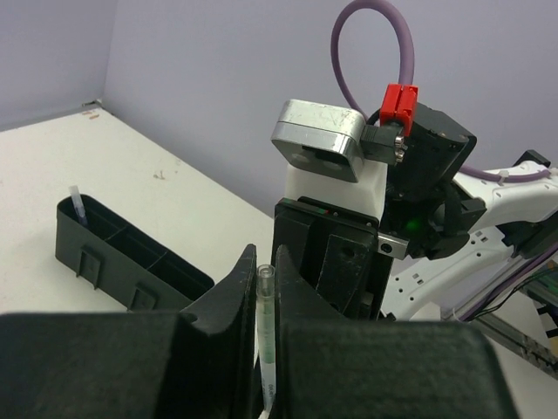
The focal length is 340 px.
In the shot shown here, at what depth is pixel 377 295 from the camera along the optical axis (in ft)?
0.692

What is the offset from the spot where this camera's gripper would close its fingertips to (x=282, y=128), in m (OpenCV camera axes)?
(0.007, -0.064, 0.013)

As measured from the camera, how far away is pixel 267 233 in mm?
763

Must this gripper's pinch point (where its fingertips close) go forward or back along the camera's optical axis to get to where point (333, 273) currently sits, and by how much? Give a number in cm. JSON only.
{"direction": "forward", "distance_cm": 3.1}

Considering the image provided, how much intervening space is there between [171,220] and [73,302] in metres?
0.235

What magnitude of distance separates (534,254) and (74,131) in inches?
34.37

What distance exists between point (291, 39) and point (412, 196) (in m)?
0.548

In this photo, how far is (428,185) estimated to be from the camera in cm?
23.7

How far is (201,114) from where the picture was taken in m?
0.811

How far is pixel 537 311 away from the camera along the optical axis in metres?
1.034

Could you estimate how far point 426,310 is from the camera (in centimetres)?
78.5

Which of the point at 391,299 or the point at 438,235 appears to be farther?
the point at 391,299

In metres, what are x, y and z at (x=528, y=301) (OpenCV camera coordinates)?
(0.760, 0.278, 1.045)

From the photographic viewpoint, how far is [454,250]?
1.001 feet

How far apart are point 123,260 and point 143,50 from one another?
1.893 feet

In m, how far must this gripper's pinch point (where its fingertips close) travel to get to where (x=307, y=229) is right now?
0.043

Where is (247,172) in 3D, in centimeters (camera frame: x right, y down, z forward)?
(-9.1, -9.7, 83.6)

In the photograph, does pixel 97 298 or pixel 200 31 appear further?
pixel 200 31

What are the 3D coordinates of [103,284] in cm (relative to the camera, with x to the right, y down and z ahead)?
(-26.1, 10.4, 48.6)

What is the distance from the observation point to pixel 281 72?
0.707 metres

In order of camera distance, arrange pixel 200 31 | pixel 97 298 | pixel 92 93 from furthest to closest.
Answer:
pixel 92 93
pixel 200 31
pixel 97 298

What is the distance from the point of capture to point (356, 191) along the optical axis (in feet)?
0.601

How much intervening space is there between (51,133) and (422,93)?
2.453ft

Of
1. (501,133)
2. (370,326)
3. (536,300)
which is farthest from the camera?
(536,300)

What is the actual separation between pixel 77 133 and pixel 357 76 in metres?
0.604

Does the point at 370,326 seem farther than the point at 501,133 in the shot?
No

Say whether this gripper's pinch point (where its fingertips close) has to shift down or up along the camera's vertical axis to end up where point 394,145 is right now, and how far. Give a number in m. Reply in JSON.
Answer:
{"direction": "up", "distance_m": 0.054}
